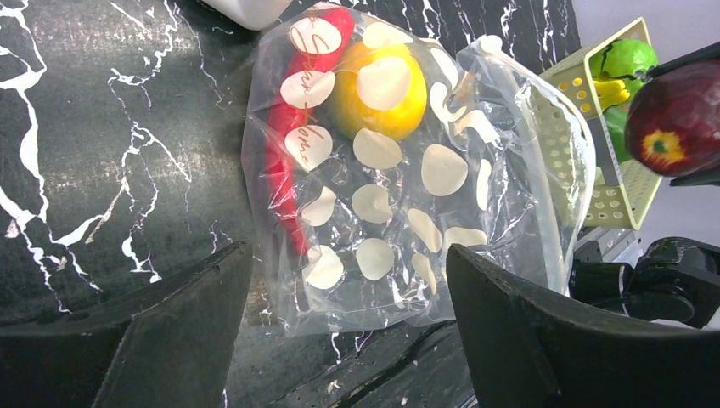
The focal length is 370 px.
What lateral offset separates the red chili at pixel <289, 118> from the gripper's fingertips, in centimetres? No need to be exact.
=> Left by 3 centimetres.
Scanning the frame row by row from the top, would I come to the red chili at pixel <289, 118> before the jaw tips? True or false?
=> True.
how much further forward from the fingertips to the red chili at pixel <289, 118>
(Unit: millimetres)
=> Approx. 77 millimetres.
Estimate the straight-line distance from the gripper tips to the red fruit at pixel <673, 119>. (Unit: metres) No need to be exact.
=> Approx. 0.23 metres.
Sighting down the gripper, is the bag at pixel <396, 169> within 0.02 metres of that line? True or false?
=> False.
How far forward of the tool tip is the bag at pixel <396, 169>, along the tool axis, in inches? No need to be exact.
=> Approx. 3 inches.
